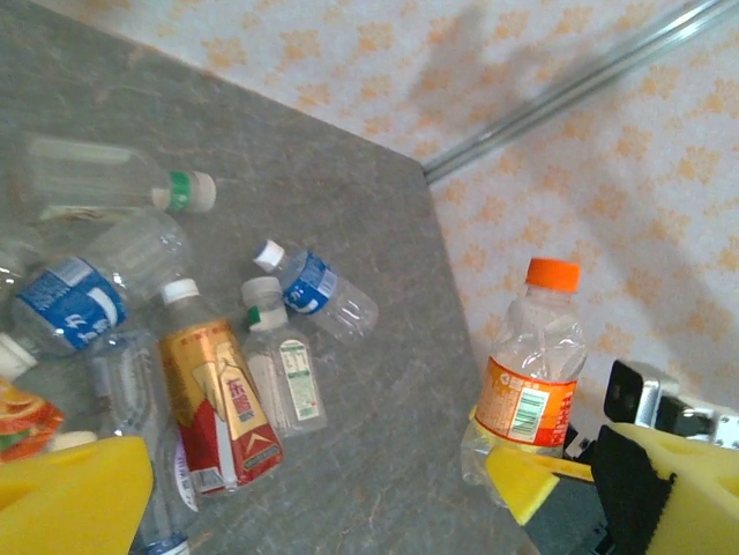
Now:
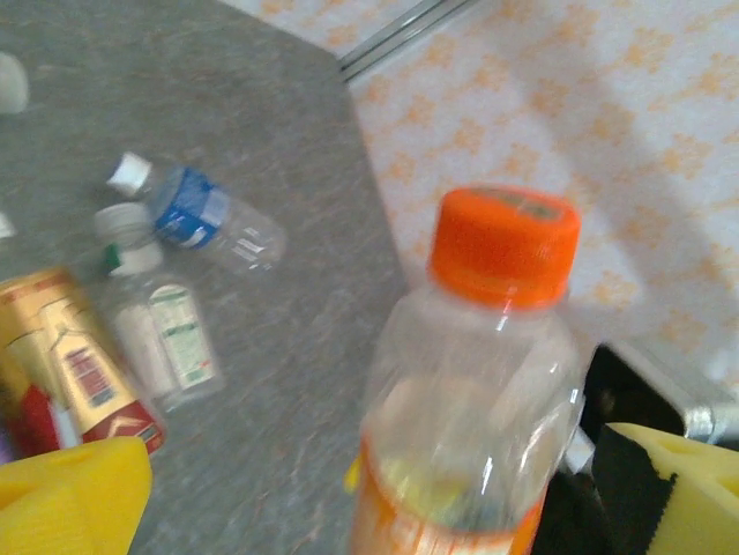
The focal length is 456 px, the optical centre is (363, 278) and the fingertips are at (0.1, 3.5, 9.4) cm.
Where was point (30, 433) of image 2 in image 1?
[198, 435]
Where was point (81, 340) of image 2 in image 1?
[236, 372]
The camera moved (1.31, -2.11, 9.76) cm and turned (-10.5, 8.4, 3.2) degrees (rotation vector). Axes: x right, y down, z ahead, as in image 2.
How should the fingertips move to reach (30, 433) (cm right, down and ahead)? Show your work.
Match in image 1: (198, 435)
Lens distortion: small
Without the rotation = (198, 435) rotated by (10.5, -8.4, -3.2) degrees = (135, 364)
Parallax in x = 135 - 30 = 105 px
Pixels from centre = 135 - 363 = -228 px
Depth = (focal length * move right - pixels from centre * move ahead) / parallax = (456 * 1.31 - (-228) * 9.76) / 105 = (597.36 - (-2225.28)) / 105 = 2822.64 / 105 = 26.9 cm
Right of the camera ~ -19.9 cm
Down from the camera ~ 9.3 cm
From the fingertips = (right, down, depth) - fingertips = (-19.9, 9.3, 26.9) - (0.1, 3.5, 9.4) = (-20.0, 5.8, 17.5) cm
Would closing now pinch that exact spot? no
